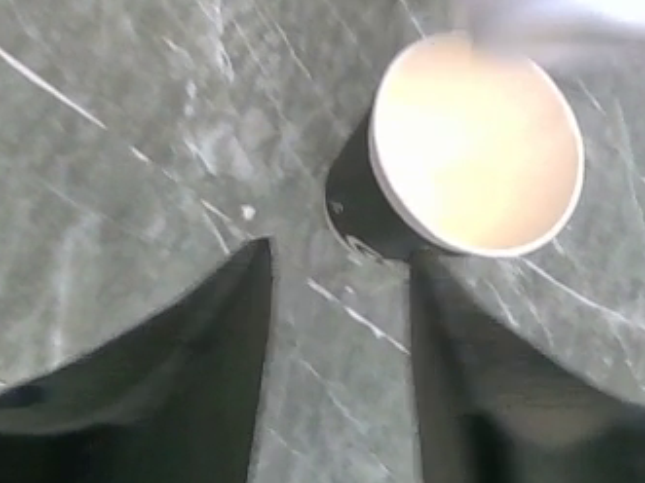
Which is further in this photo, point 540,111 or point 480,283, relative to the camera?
point 480,283

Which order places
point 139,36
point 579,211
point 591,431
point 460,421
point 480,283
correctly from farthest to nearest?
1. point 579,211
2. point 480,283
3. point 139,36
4. point 460,421
5. point 591,431

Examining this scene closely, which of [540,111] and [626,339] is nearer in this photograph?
[540,111]

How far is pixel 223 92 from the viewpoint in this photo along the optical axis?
1.219ft

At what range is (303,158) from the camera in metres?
0.378

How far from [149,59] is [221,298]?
27.6cm

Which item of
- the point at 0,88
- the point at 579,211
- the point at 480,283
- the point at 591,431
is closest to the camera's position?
the point at 591,431

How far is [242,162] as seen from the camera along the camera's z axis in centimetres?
36.8

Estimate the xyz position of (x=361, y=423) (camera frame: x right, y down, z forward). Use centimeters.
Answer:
(1.9, 8.4, 36.3)

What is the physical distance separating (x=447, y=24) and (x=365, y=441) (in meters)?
0.227

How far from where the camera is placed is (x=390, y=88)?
10.85 inches

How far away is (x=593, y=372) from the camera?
0.407m

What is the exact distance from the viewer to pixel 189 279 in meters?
0.351

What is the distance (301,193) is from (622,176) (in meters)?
0.198

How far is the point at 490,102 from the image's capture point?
0.963ft

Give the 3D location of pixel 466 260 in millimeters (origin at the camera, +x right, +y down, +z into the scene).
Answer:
(75, 9, 395)

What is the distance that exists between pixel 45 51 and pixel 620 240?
1.046 ft

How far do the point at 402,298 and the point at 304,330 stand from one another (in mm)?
52

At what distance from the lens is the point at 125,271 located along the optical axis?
34.3 centimetres

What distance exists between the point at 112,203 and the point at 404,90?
146mm

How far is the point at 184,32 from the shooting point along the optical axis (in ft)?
1.216

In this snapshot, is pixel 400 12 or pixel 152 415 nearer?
pixel 152 415

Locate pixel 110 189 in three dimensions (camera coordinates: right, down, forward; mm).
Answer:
(-95, -24, 347)
